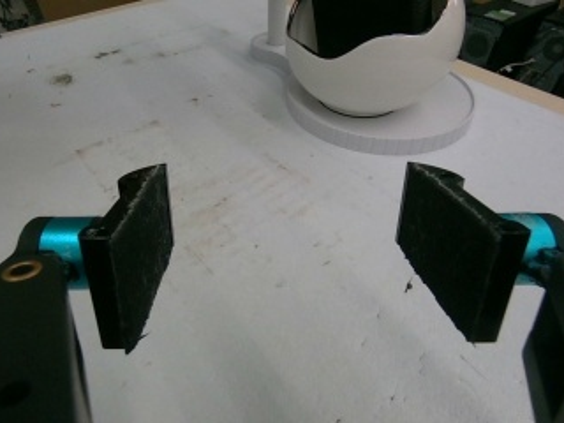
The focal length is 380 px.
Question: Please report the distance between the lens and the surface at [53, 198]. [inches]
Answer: Somewhere near 10.5 in.

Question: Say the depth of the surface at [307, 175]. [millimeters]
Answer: Its depth is about 289 mm.

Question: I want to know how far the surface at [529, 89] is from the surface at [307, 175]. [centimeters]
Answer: It comes to 29.2 cm.

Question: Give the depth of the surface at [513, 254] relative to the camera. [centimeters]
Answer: Roughly 7.8 cm.

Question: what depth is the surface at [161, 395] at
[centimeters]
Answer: It's about 17.5 cm away.

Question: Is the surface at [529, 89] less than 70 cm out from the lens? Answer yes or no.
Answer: Yes.

